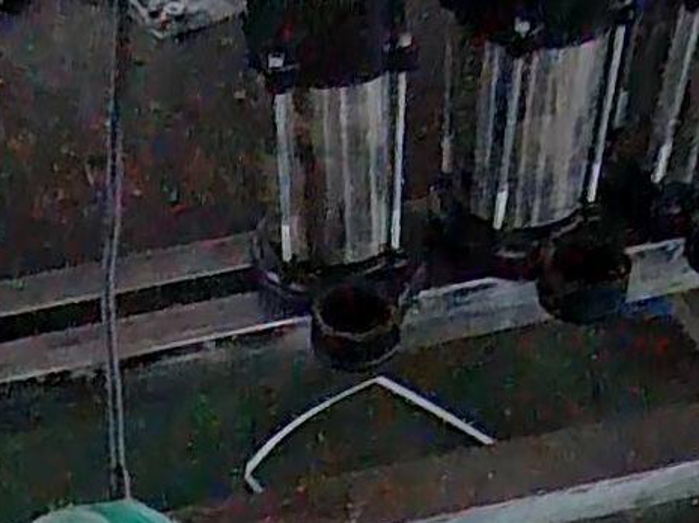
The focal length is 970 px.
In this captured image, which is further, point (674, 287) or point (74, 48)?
point (74, 48)

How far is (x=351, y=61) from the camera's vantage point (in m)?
0.562

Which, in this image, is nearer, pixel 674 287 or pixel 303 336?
pixel 303 336

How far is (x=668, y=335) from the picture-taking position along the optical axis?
751mm

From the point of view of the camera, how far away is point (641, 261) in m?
0.715

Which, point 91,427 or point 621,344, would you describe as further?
point 621,344

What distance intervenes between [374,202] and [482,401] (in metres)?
0.196

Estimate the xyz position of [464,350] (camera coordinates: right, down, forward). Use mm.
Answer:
(85, 66, 719)

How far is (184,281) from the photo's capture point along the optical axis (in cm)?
68.9

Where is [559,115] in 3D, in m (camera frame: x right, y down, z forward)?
(0.131, -0.091, 0.615)

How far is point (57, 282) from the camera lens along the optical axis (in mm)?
699

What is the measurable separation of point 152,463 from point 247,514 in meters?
0.133

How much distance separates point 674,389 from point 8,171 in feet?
2.003

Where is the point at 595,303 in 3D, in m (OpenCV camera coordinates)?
(0.179, 0.031, 0.718)

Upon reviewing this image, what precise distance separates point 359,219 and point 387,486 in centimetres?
18.8

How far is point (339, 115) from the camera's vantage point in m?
0.573

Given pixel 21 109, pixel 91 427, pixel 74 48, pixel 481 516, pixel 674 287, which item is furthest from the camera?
pixel 74 48

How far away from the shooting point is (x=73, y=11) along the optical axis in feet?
3.631

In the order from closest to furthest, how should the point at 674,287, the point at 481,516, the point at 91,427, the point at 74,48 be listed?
the point at 481,516
the point at 91,427
the point at 674,287
the point at 74,48

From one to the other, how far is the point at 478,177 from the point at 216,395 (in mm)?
235

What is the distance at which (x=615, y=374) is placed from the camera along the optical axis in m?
0.757

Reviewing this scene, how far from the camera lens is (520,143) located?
63.7 cm

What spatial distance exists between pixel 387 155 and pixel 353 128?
3.9 cm
